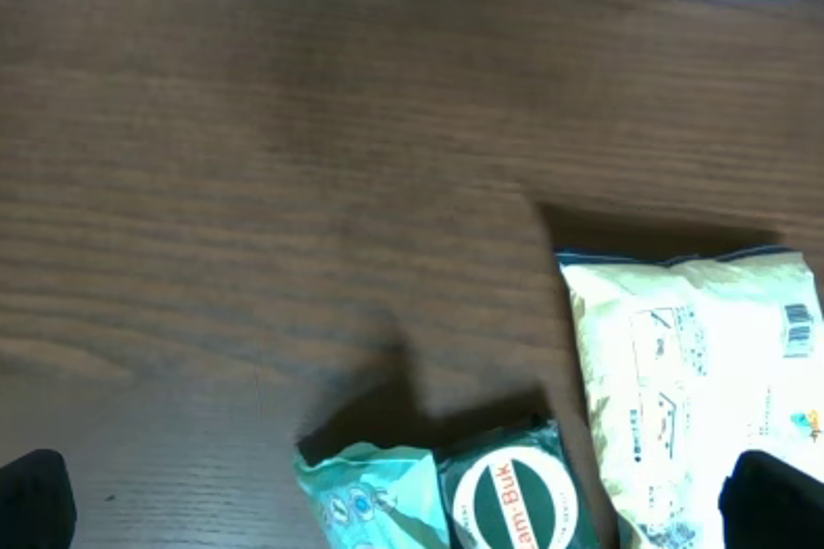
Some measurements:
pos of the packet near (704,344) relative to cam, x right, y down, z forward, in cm (12.8, 3.7, 27.6)
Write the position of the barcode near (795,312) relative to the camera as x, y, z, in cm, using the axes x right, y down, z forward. (17.7, 2.6, 29.4)
